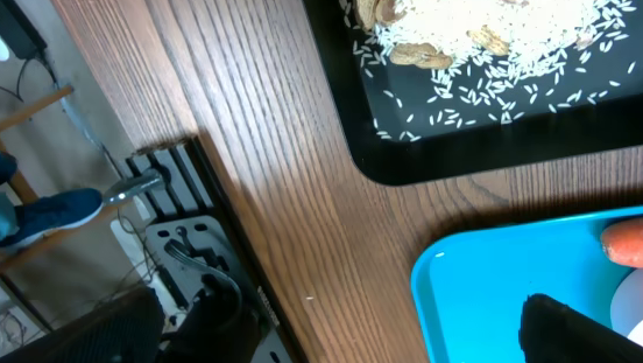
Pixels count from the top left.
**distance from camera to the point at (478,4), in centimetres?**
The point at (478,4) is at a depth of 18.6 centimetres.

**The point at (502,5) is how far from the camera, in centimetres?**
The point at (502,5) appears at a camera distance of 18.3 centimetres.

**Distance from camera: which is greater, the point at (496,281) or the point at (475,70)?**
Looking at the point at (496,281) and the point at (475,70), the one further back is the point at (496,281).

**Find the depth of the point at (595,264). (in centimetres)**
From the lens, the point at (595,264) is about 25.3 centimetres away.

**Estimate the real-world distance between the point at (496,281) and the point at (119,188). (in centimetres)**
The distance separating the point at (496,281) and the point at (119,188) is roughly 29.0 centimetres.

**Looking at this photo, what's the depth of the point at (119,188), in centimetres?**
By my estimate, the point at (119,188) is 28.5 centimetres from the camera.

